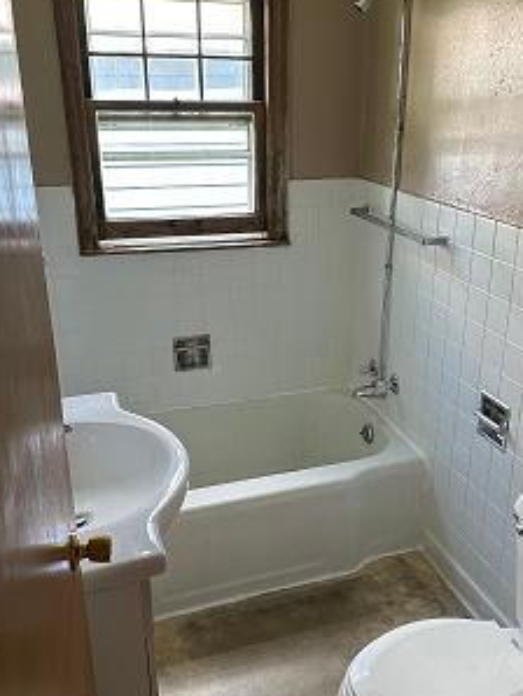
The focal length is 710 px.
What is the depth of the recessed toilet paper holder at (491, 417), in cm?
215.6
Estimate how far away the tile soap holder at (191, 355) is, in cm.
292.0
